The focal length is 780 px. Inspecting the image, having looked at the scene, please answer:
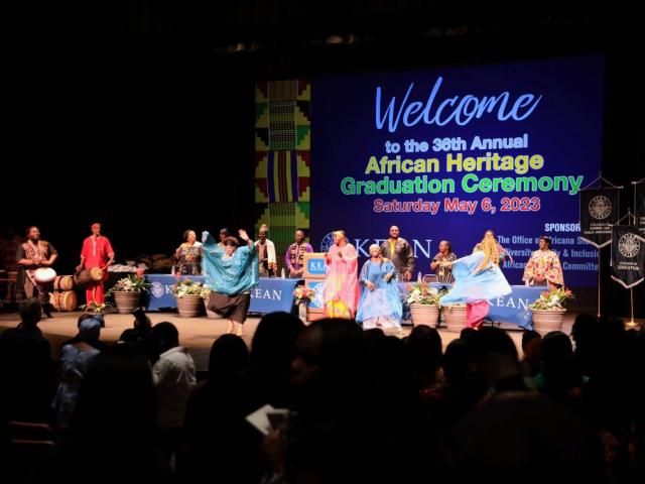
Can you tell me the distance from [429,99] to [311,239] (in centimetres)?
351

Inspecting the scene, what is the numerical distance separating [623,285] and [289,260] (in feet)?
18.3

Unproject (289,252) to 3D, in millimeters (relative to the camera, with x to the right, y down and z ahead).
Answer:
(-591, 191, 14062)

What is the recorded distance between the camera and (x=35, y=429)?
3172mm

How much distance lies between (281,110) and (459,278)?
6394 mm

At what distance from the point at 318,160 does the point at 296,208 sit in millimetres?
1037

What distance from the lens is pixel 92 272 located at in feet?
41.4

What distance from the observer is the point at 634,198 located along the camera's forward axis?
11828 millimetres

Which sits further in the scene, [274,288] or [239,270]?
[274,288]

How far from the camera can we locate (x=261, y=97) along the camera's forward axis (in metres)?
15.7

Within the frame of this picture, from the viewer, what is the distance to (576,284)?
13.0 metres

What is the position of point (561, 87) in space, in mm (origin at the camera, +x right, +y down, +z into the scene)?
(3992, -2580, 13008)

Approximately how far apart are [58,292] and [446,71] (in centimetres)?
792

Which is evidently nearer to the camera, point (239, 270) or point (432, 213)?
point (239, 270)

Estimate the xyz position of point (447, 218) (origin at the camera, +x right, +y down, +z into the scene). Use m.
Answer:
(2.26, -0.43, 14.04)

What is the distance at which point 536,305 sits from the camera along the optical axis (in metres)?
11.0

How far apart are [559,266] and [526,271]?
21.1 inches

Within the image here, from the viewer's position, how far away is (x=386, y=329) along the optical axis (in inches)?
442

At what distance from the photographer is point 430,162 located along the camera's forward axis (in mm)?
14148

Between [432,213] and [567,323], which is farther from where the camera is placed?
[432,213]

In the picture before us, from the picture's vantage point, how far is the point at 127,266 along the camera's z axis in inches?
564
